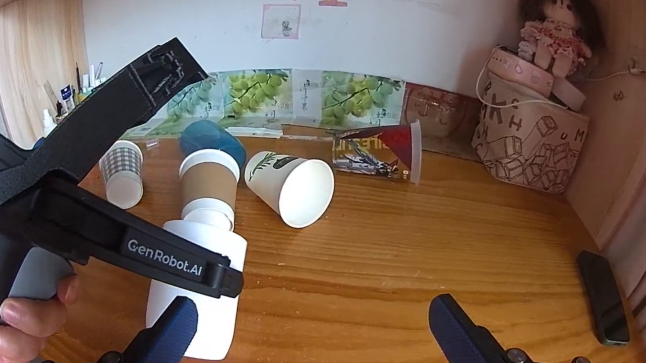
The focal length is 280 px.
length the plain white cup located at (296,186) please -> approx. 0.095 m
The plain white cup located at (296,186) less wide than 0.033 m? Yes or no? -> no
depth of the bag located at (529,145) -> approx. 0.341 m
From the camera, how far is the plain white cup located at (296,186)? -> approx. 0.263 m
